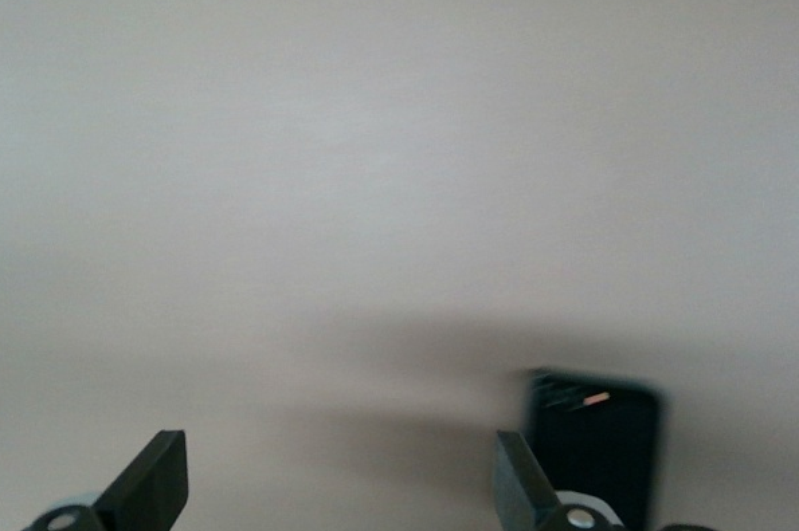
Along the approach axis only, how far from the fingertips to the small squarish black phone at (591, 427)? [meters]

0.095 m

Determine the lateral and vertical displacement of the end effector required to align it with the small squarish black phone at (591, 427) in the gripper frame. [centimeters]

12.0 cm right / 3.8 cm down

